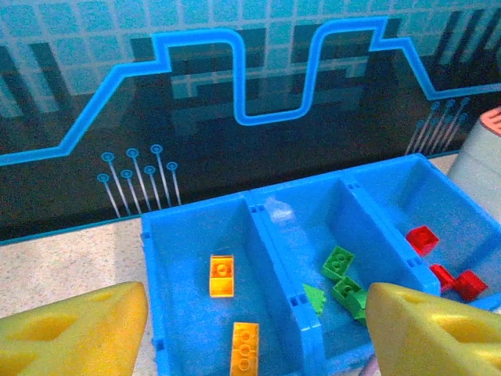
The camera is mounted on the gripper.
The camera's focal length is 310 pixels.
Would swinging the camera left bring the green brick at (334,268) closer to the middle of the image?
no

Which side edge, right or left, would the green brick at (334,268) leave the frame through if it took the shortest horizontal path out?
right

